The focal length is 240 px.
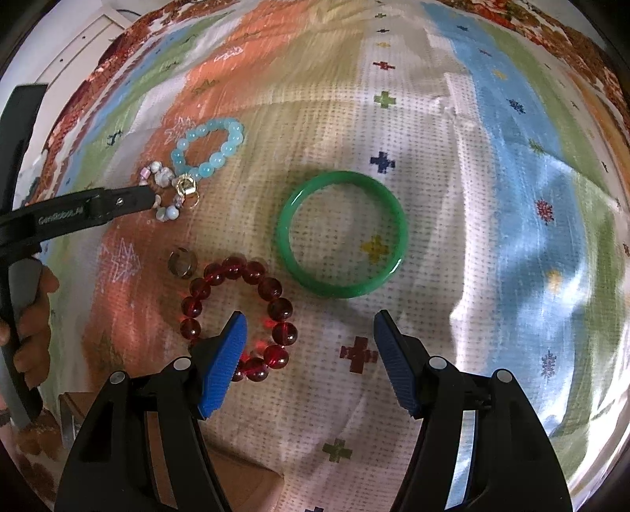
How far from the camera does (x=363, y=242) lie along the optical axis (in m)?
0.133

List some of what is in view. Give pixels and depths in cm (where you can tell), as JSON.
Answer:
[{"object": "green bangle", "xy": [341, 234]}, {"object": "gold charm", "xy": [189, 186], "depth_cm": 15.9}, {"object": "dark red bead bracelet", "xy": [240, 311]}, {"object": "small ring", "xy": [183, 262]}, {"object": "light blue bead bracelet", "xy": [211, 150]}]

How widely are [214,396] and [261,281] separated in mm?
73

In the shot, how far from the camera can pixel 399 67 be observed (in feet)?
0.526

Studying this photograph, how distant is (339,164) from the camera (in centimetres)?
14.6

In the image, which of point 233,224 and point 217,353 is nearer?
point 217,353

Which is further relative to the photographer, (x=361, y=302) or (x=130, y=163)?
(x=130, y=163)

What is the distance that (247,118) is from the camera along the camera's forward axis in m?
0.170

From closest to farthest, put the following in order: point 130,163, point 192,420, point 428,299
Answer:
1. point 192,420
2. point 428,299
3. point 130,163

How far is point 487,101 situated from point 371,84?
11.1 cm

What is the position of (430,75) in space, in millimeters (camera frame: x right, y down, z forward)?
(105, -165, 152)

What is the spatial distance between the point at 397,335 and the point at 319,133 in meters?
0.137

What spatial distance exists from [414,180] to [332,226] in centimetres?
6.0

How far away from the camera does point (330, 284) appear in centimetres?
12.9

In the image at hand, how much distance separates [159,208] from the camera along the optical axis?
0.162 meters

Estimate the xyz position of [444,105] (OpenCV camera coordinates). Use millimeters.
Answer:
(103, -121, 142)

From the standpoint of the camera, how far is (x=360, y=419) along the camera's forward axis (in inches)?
4.23

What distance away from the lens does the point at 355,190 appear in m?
0.141
